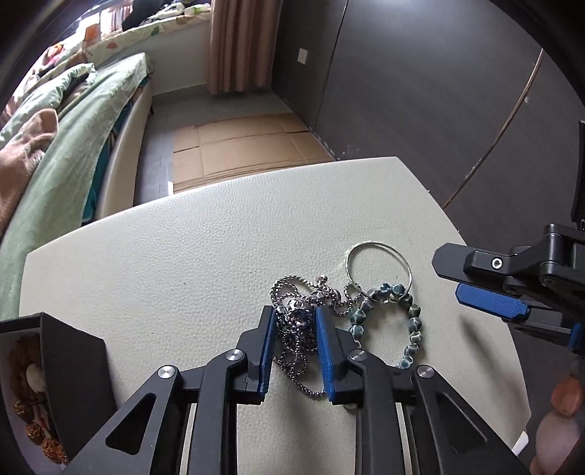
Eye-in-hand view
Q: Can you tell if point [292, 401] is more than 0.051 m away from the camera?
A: yes
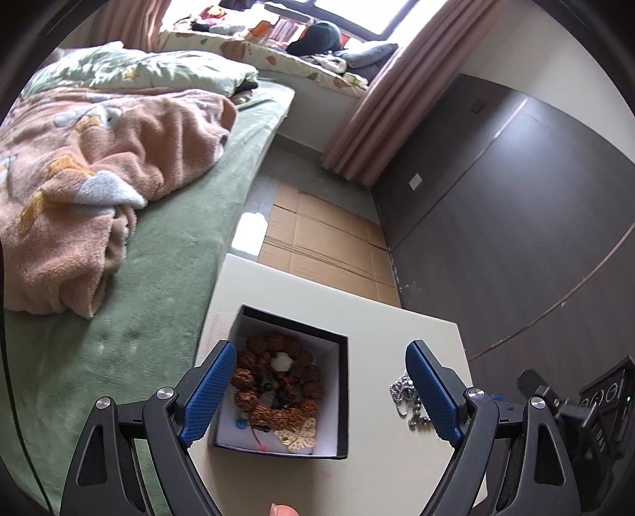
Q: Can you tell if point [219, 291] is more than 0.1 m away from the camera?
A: yes
